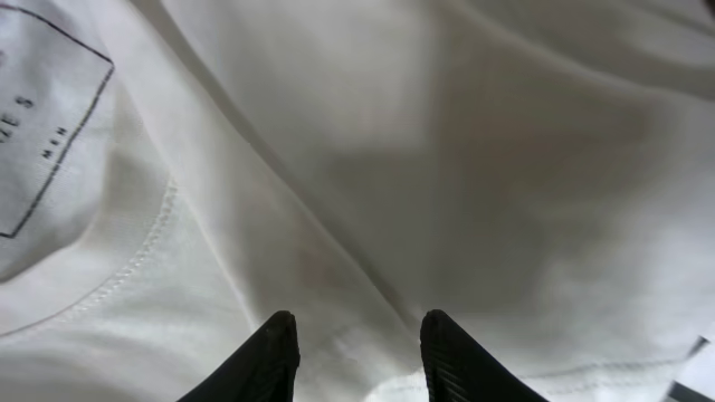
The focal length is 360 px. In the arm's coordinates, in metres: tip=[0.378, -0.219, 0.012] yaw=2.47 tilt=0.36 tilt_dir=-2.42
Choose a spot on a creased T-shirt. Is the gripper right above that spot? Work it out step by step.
Creased T-shirt: pixel (385, 160)
Spot straight below the gripper: (353, 314)
Offset right in the image ~ 0.009 m
Offset up in the image ~ 0.044 m
Image right, in the arm's axes = (cos(yaw), sin(yaw)) = (cos(2.47), sin(2.47)) = (-0.783, 0.622)
Image up, in the arm's axes = (-sin(yaw), cos(yaw)) = (-0.622, -0.783)
Move = offset right * image right + offset up * image up = 0.009 * (-0.783, 0.622) + 0.044 * (-0.622, -0.783) = (-0.034, -0.029) m
Target = tip + move = (0.378, -0.219) + (-0.034, -0.029) = (0.344, -0.248) m
Length of the move = sqrt((-0.034)**2 + (-0.029)**2) = 0.045 m
Lined up (within 0.02 m)? 0.045 >= 0.02, so no
